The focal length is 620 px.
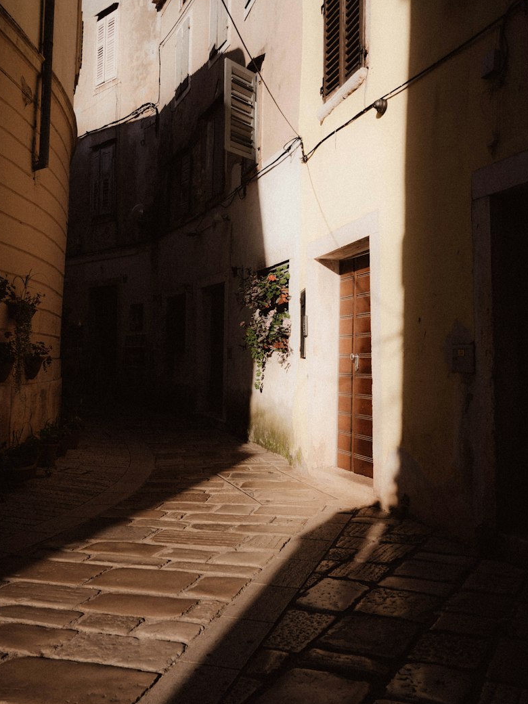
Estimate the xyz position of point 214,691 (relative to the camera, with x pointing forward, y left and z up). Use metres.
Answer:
(2.18, 0.17, -1.20)

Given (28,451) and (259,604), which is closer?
(259,604)

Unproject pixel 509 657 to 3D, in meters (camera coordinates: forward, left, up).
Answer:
(2.43, -0.97, -1.21)

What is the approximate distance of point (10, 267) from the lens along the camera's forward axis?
6.52 metres

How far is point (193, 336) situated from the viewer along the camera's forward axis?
1174 centimetres

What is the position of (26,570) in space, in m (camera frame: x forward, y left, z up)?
(3.49, 1.34, -1.23)

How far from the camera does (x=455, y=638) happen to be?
2.62 meters

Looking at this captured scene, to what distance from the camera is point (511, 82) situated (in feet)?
12.6

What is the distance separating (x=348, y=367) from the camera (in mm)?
6362

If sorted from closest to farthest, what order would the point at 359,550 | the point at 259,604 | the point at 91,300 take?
the point at 259,604 < the point at 359,550 < the point at 91,300

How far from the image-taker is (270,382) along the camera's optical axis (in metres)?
8.18

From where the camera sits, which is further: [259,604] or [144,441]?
[144,441]

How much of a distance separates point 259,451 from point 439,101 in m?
5.07

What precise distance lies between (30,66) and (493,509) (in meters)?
6.47

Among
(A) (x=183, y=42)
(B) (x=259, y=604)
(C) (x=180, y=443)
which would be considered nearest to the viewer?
(B) (x=259, y=604)

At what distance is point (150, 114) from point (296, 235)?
9.27 meters

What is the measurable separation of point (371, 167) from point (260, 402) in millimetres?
3983

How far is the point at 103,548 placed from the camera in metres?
3.95

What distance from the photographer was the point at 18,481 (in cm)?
577

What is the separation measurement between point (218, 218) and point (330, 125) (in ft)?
13.7

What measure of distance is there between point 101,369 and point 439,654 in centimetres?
1456

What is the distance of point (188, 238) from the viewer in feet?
39.7

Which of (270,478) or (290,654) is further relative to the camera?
(270,478)
